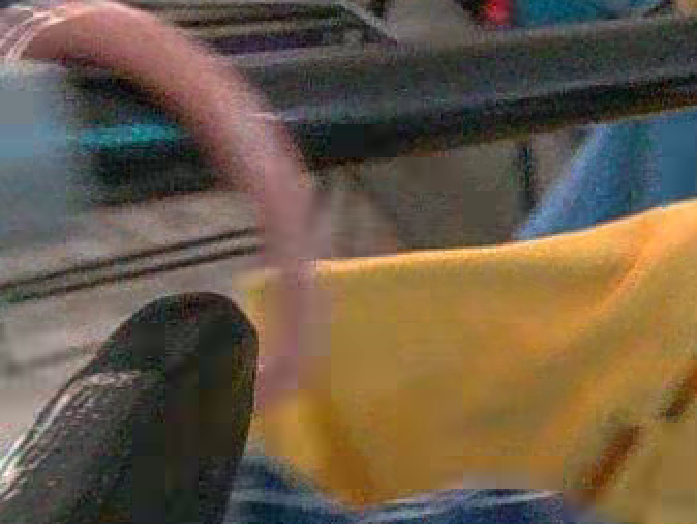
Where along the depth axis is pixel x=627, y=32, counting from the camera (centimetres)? 15.2 centimetres
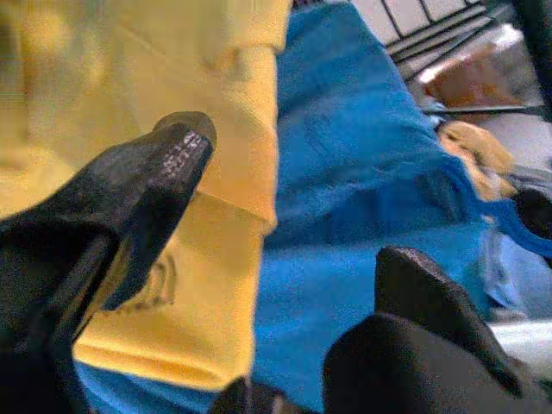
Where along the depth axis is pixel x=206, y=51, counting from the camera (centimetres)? 13.4 centimetres
